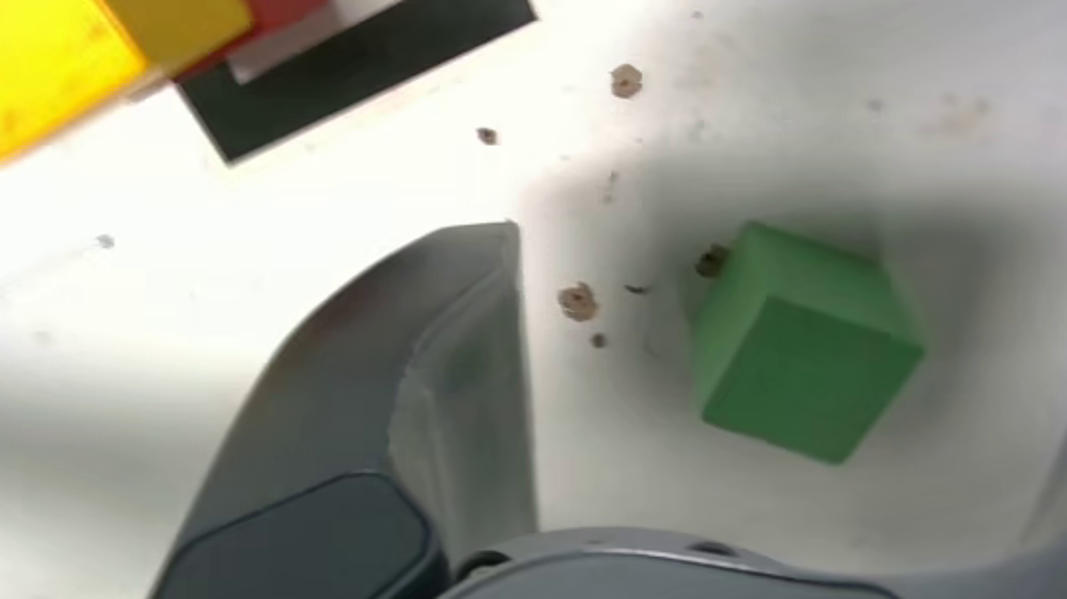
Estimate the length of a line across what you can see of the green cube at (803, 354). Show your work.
True size ≈ 5.6 cm
Edge pixels: (772, 445), (839, 249)
Apparent size = √((839 − 772)² + (445 − 249)²) = 207 px
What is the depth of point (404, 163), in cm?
20.8
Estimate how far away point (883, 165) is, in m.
0.19
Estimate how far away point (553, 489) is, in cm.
26.2
